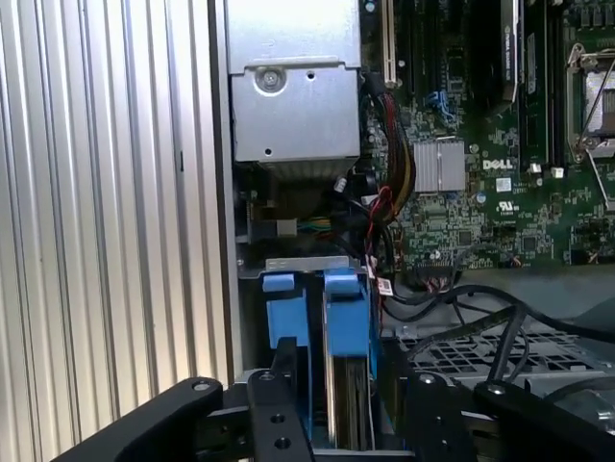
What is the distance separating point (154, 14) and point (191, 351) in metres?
0.315

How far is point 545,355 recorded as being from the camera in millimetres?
292

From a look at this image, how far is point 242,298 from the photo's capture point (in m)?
0.203

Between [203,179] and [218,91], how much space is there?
178mm

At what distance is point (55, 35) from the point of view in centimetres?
34.7

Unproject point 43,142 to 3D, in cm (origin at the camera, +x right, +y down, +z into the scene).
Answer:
(-24.4, -8.6, 34.9)

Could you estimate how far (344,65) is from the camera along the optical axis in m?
0.188

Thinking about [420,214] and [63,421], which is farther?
[63,421]

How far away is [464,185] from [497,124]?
0.198 ft

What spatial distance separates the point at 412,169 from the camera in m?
0.272

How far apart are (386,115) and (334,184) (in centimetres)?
7.9

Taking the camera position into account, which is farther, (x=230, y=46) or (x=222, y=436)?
(x=230, y=46)

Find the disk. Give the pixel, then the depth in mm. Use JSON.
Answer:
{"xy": [345, 355], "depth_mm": 206}

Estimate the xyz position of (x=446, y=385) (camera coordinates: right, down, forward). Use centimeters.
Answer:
(4.1, 4.4, 11.1)

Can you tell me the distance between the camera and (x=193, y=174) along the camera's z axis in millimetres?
354

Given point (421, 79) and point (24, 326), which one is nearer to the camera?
point (421, 79)

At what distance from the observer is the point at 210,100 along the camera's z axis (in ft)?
1.155

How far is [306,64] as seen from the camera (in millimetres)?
187
